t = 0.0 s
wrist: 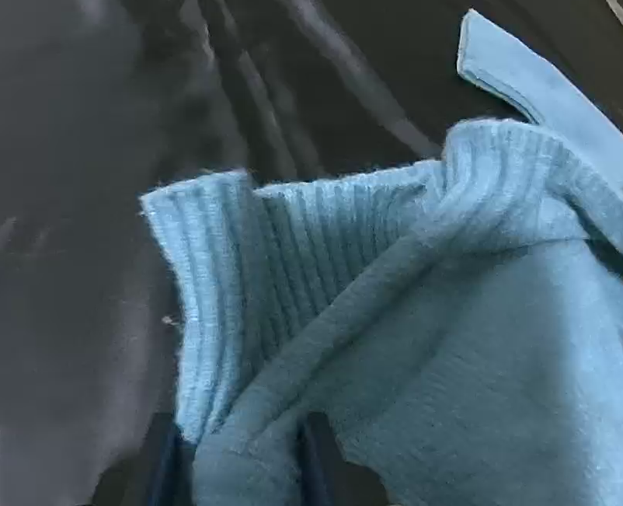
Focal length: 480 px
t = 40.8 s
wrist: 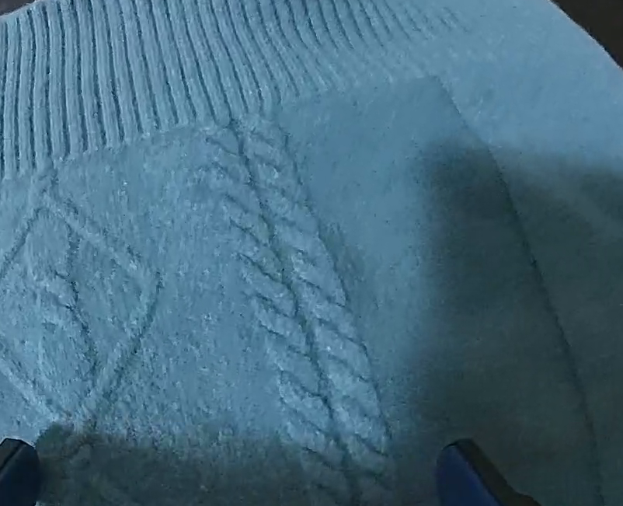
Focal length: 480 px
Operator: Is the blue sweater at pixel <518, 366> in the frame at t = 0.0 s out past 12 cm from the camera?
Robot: yep
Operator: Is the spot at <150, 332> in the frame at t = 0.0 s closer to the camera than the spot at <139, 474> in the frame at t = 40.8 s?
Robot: nope
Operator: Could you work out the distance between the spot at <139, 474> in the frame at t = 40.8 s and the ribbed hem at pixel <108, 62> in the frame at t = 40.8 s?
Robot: 13.0 cm
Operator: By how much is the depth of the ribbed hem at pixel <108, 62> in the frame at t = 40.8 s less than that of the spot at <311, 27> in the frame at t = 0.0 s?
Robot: 5.8 cm
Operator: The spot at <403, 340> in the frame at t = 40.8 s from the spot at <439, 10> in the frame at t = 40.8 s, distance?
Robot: 14.0 cm
